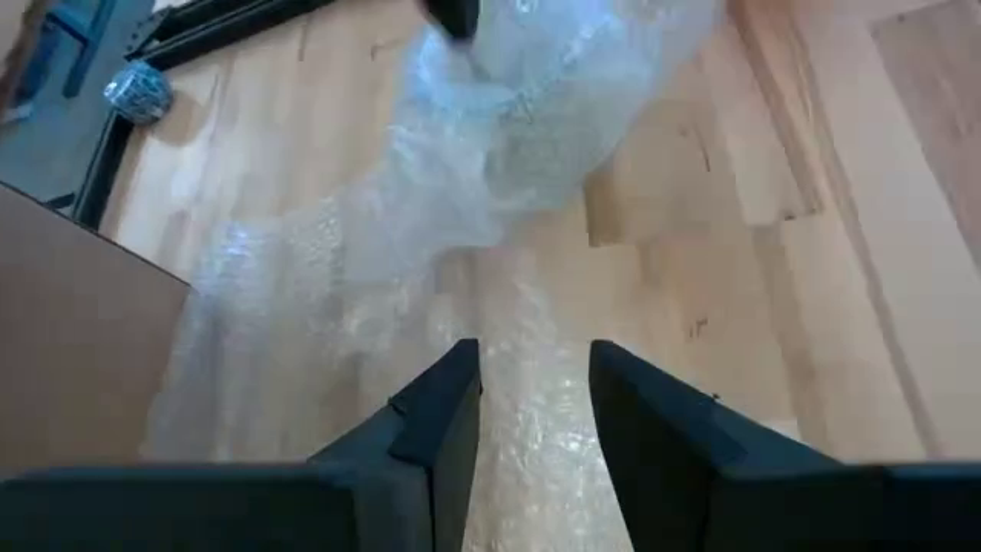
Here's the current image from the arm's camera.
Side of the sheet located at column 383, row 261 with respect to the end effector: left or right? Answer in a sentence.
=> To grasp the sheet located at column 383, row 261, the jaws have to slide left.
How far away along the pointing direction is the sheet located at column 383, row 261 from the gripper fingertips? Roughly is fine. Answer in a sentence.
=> Depth-wise, along the approach, the sheet located at column 383, row 261 lies in front of the fingers by 24 cm.
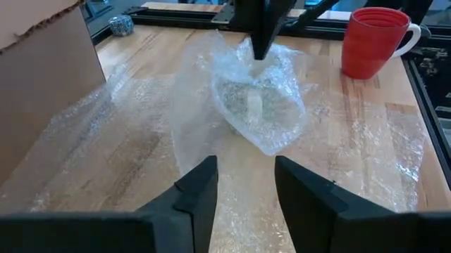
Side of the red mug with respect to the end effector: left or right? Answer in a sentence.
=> To grasp the red mug, the jaws have to slide right.
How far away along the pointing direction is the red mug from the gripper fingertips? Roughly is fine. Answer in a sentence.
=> Depth-wise, along the approach, the red mug lies in front of the fingers by 30 cm.
